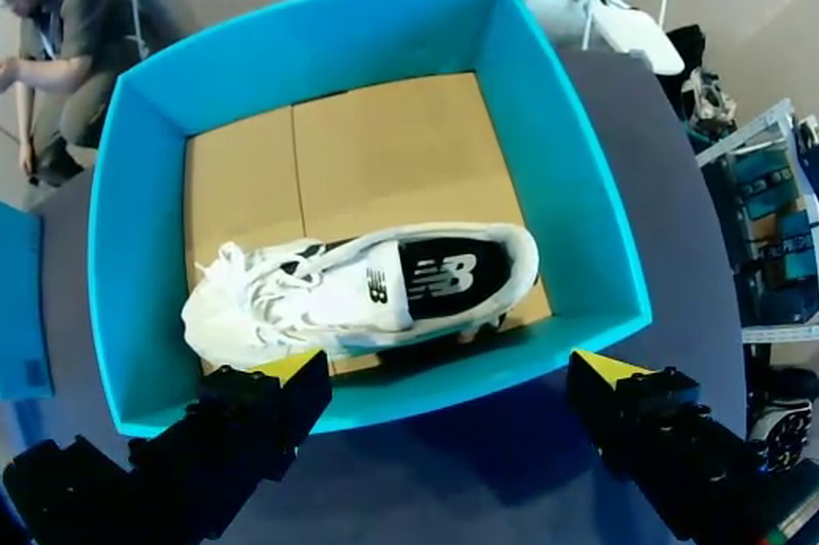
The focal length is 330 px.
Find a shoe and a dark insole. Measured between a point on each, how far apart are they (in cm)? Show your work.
Shoe: pixel (415, 283), depth ≈ 25.5 cm
Dark insole: pixel (449, 272), depth ≈ 25.8 cm
Difference across the image ≈ 2.8 cm
Depth difference = 25.8 - 25.5 = 0.3 cm
Distance = √(difference across the image² + depth difference²) = √(2.8² + 0.3²) = 2.8 cm
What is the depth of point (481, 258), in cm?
25.7
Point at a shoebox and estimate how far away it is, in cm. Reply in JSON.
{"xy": [351, 46], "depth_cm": 26.7}
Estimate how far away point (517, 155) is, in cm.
30.7
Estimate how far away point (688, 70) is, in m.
1.11
